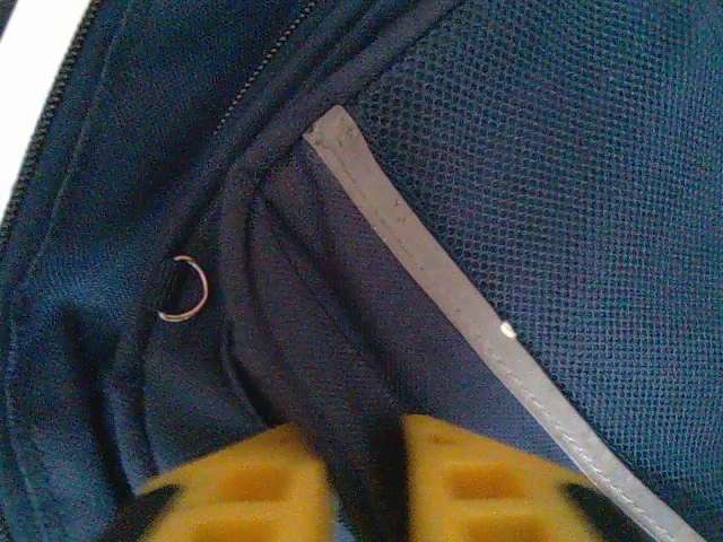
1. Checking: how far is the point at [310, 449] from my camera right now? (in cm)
around 7.3 cm
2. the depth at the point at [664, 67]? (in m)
around 0.107 m
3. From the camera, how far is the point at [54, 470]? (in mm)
around 109 mm
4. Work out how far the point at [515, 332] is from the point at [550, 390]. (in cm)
around 1.7 cm
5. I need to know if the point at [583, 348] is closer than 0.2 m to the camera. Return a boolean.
true
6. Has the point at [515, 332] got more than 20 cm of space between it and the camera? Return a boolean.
false
